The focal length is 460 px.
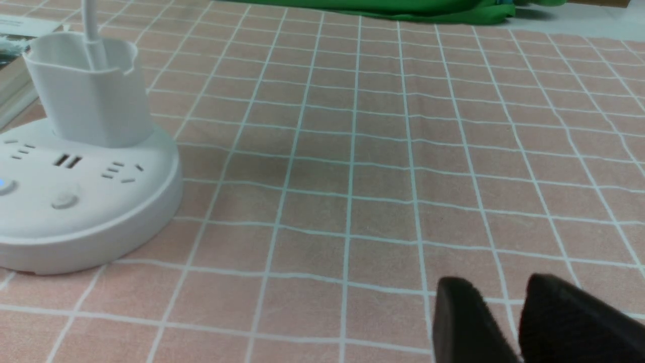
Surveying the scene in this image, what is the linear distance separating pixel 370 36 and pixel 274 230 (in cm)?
31.3

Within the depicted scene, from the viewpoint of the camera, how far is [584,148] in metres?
0.383

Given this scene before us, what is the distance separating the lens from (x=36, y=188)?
26.7 centimetres

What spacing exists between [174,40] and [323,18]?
17.6cm

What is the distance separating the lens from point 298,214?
30.6 cm

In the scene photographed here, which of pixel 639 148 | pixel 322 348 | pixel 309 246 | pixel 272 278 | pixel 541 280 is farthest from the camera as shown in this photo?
pixel 639 148

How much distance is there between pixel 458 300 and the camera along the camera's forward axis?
103 mm

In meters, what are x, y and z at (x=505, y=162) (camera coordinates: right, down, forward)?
(0.145, -0.019, 0.363)

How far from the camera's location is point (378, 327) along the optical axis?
24.6 cm

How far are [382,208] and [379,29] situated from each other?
297mm

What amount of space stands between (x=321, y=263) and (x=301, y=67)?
24.6 centimetres

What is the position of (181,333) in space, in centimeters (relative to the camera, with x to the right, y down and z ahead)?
(-7.3, 7.5, 23.6)

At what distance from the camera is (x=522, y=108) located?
0.424m

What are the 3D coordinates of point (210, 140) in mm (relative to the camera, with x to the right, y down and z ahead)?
(-88, -36, 360)

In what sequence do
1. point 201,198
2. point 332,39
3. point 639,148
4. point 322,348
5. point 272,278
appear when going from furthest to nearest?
point 332,39
point 639,148
point 201,198
point 272,278
point 322,348

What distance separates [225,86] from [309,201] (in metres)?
0.168

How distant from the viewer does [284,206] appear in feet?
1.020

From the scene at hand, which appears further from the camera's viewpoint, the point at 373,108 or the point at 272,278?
the point at 373,108

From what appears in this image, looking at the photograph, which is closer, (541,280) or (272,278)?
(541,280)

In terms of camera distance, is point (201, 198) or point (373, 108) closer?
point (201, 198)

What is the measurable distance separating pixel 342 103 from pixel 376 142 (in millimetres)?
63

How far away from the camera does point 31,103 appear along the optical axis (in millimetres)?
384

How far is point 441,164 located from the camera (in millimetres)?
356
